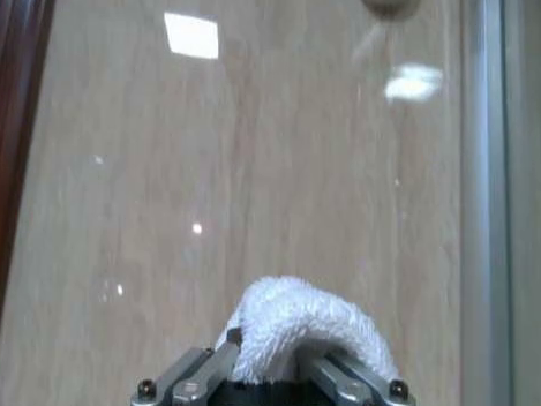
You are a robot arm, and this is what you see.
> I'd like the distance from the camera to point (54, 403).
35.5 cm
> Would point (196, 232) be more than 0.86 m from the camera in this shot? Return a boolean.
false
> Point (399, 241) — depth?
44.2 cm
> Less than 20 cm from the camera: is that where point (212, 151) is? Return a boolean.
false
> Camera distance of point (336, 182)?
44.2 cm
